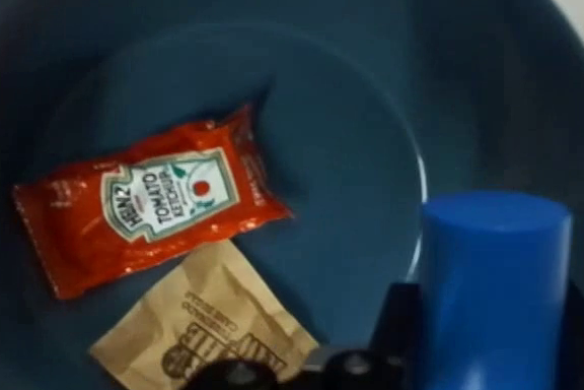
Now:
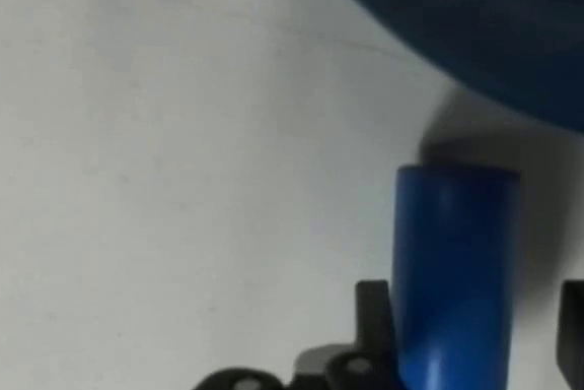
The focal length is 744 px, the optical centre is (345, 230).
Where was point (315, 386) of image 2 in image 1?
on the gripper
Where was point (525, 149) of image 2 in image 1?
out of view
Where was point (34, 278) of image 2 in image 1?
out of view
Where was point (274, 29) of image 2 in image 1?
out of view
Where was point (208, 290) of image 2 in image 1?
out of view
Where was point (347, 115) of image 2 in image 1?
out of view
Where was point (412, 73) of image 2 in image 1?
out of view
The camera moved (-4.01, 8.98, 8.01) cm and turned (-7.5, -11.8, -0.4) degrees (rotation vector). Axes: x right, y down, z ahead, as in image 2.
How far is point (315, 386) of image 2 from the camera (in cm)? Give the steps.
Same point in image 1: it moves with the camera, so can't triangulate
Depth by eye: about 12.8 cm
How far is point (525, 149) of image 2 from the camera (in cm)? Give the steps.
Same point in image 1: out of view, so can't triangulate
Depth by eye: about 19.2 cm
